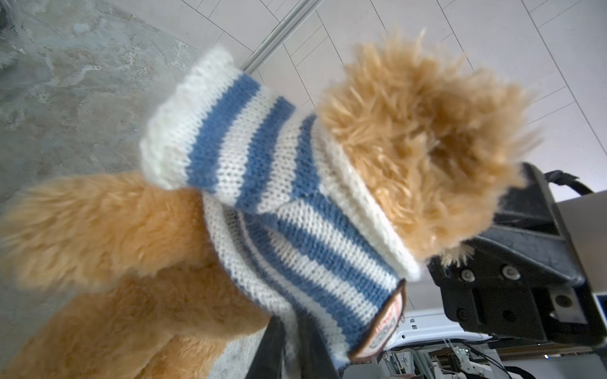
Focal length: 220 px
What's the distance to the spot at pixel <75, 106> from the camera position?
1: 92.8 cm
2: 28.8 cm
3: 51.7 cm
2

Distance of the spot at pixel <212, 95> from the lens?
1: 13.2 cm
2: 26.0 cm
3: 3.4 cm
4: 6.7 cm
4

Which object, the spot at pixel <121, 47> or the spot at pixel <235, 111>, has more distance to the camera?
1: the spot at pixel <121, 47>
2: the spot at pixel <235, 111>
1

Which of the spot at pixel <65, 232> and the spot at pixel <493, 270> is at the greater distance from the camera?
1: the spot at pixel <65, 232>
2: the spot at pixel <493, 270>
2

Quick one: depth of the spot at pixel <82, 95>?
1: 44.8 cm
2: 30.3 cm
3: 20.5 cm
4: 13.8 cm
2

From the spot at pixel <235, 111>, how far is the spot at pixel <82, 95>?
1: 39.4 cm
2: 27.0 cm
1

